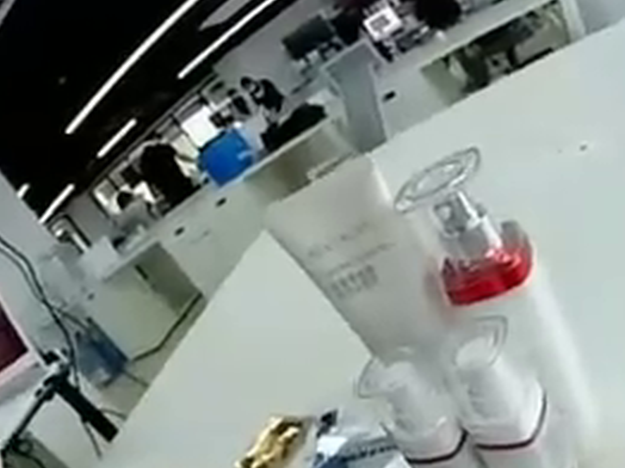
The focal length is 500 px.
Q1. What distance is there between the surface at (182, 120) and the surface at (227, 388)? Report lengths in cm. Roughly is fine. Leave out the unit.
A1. 535

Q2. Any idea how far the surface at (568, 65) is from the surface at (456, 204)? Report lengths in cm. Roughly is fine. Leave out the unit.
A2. 85

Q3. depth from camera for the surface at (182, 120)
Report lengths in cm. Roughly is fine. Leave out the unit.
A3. 554

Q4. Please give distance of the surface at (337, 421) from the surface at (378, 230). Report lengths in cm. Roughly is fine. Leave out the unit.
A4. 24

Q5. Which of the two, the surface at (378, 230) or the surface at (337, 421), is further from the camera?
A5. surface at (337, 421)

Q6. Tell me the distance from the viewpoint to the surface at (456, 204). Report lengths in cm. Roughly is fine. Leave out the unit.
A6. 19

